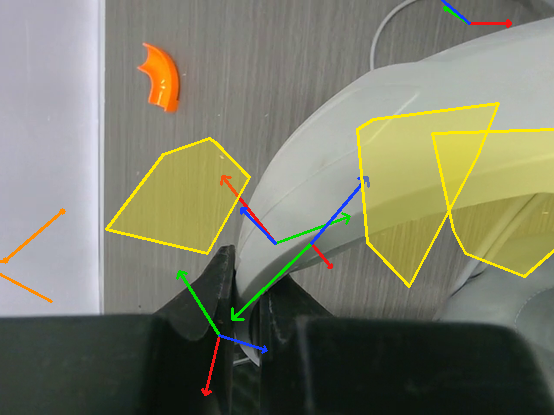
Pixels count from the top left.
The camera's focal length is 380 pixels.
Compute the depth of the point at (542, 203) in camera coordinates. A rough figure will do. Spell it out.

Twelve inches

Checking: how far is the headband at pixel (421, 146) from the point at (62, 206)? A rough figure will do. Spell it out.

Twenty-two inches

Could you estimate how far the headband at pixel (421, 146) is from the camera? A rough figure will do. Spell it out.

Three inches

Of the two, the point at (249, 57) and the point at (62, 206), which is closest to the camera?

The point at (249, 57)

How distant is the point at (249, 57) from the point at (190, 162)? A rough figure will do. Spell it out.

Six inches

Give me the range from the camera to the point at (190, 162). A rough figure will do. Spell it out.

Eighteen inches

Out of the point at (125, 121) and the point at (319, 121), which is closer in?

The point at (319, 121)

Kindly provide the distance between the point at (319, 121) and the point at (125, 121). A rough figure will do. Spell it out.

Nineteen inches

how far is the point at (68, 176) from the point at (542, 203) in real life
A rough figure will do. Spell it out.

Twenty-two inches

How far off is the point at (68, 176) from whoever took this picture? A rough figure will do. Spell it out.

Twenty-one inches

